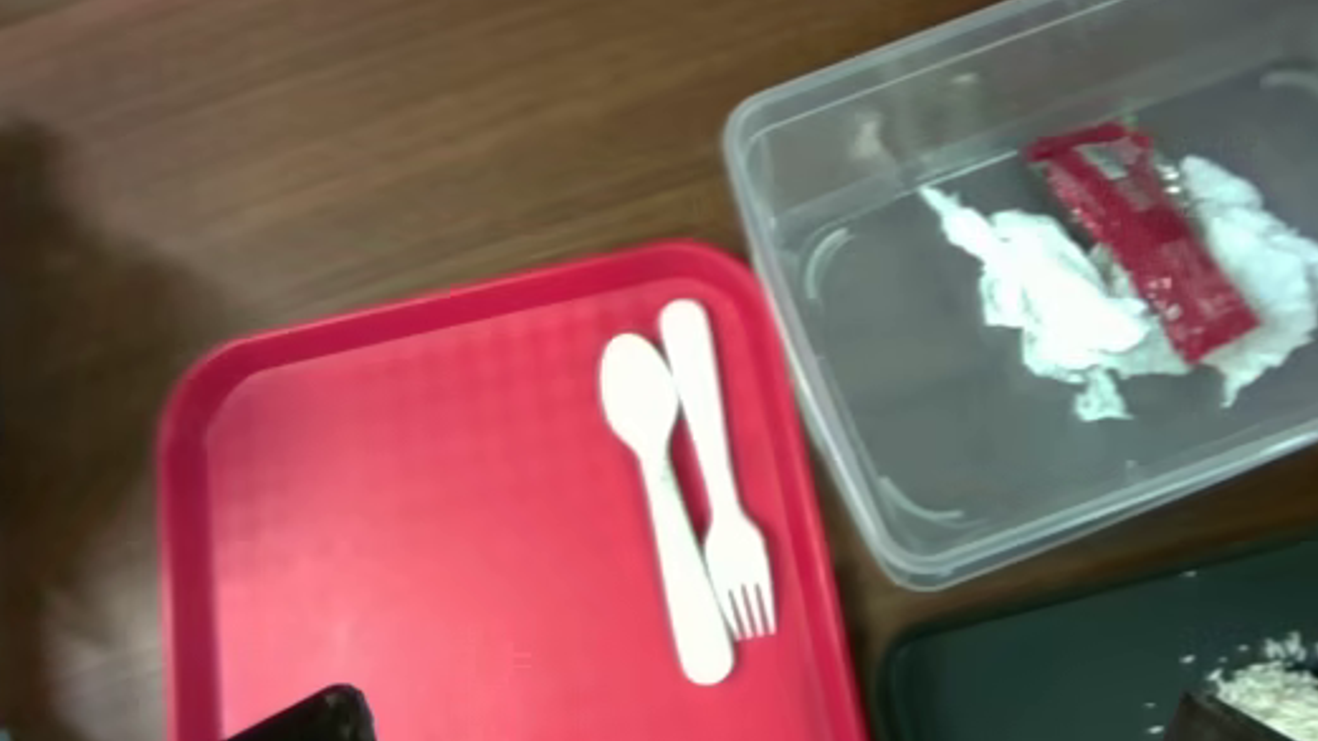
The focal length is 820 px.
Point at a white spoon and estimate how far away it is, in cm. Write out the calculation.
Location: (636, 380)
Edge pixels: (620, 335), (723, 676)
Apparent size = √((723 − 620)² + (676 − 335)²) = 356 px
Actual size ≈ 16.2 cm
Distance = focal length × actual size / apparent size = 820 × 16.2 / 356 = 37.3 cm
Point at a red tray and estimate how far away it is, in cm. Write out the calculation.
Location: (406, 532)
Edge pixels: (169, 689), (825, 553)
Apparent size = √((825 − 169)² + (689 − 553)²) = 670 px
Actual size ≈ 30.3 cm
Distance = focal length × actual size / apparent size = 820 × 30.3 / 670 = 37.1 cm
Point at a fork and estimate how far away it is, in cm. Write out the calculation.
Location: (737, 552)
Edge pixels: (673, 304), (755, 635)
Apparent size = √((755 − 673)² + (635 − 304)²) = 341 px
Actual size ≈ 15.7 cm
Distance = focal length × actual size / apparent size = 820 × 15.7 / 341 = 37.8 cm
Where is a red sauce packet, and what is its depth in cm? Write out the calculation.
Location: (1096, 163)
Edge pixels: (1075, 133), (1236, 338)
Apparent size = √((1236 − 1075)² + (338 − 133)²) = 261 px
Actual size ≈ 12.0 cm
Distance = focal length × actual size / apparent size = 820 × 12.0 / 261 = 37.7 cm
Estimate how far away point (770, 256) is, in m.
0.298
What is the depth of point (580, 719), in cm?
35.8
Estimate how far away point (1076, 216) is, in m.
0.361
